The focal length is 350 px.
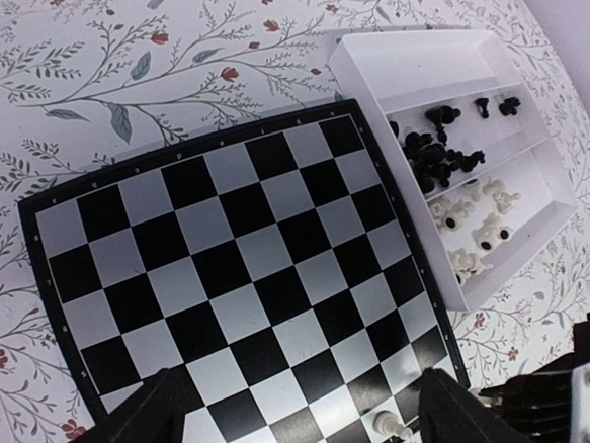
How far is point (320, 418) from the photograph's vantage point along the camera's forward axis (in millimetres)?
220

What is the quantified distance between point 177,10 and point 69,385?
0.326 meters

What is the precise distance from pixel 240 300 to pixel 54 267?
0.129 metres

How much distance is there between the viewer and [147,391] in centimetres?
7.8

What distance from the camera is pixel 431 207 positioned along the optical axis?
0.279 metres

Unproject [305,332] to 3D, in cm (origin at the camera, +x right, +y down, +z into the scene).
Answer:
(0.7, 7.6, 23.0)

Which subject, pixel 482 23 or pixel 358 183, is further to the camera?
pixel 482 23

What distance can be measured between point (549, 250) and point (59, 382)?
0.525 m

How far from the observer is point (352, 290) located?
0.247 metres

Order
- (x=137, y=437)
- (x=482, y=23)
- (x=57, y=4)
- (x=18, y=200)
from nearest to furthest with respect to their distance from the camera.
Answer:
1. (x=137, y=437)
2. (x=18, y=200)
3. (x=57, y=4)
4. (x=482, y=23)

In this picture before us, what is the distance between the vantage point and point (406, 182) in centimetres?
26.8

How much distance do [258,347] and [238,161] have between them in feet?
0.424

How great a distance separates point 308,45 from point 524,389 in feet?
1.041

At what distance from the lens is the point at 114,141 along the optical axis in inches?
9.12

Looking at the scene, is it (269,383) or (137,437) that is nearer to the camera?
(137,437)

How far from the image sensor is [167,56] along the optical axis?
0.843 feet

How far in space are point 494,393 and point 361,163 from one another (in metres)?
0.200

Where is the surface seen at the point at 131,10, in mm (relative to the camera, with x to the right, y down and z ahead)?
(-153, -195, 255)

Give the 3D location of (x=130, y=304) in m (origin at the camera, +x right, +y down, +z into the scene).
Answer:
(-0.106, 0.054, 0.200)

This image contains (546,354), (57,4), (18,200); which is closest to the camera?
(18,200)

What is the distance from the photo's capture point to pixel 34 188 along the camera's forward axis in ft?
0.676

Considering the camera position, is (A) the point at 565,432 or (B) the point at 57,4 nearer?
(A) the point at 565,432

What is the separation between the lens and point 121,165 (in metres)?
0.215
